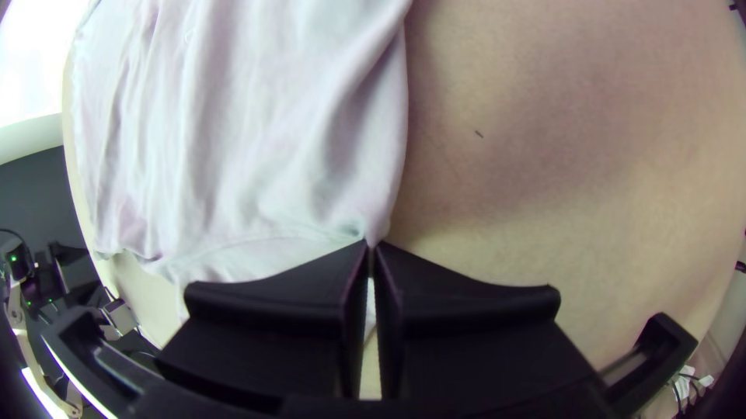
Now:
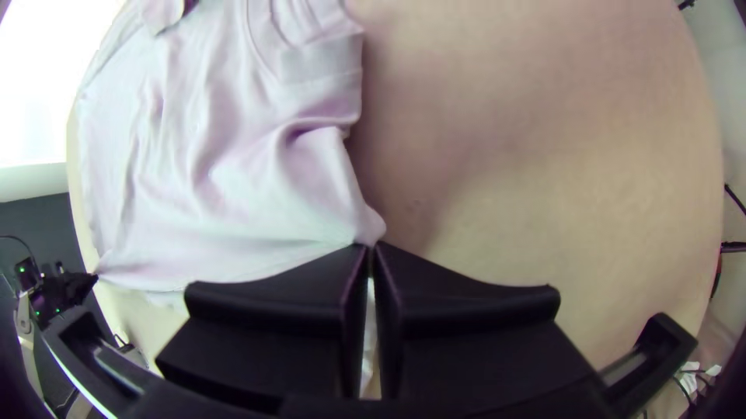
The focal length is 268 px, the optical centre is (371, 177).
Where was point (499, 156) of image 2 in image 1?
[586, 84]
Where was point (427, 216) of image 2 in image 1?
[501, 144]
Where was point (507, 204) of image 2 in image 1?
[591, 144]
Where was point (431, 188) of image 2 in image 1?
[509, 108]
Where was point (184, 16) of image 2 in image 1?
out of view
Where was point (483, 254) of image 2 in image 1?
[559, 203]
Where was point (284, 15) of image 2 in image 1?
out of view
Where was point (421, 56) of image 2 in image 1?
out of view
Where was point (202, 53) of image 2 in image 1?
out of view
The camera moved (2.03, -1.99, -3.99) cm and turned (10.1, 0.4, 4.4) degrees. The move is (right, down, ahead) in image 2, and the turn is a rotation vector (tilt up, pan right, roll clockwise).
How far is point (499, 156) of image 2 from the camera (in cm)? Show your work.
In image 1: (586, 84)
Lens distortion: too large to triangulate
Depth by eye ≈ 12.5 cm
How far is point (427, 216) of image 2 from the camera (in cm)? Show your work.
In image 1: (501, 144)
Lens distortion: too large to triangulate
Depth by eye ≈ 13.7 cm
